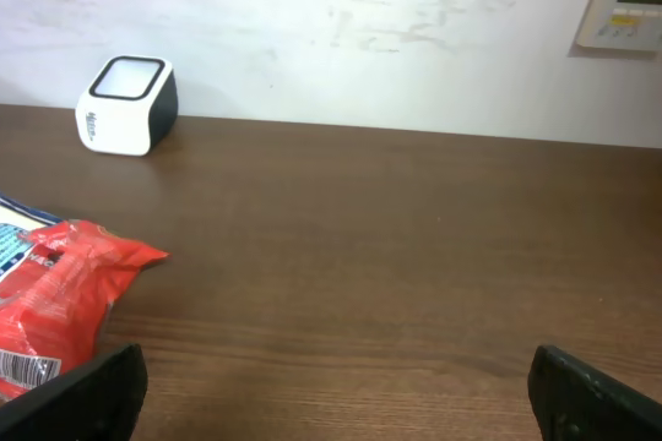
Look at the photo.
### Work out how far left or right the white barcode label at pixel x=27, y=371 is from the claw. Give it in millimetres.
177 millimetres left

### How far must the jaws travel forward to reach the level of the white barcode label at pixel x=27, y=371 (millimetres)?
95 millimetres

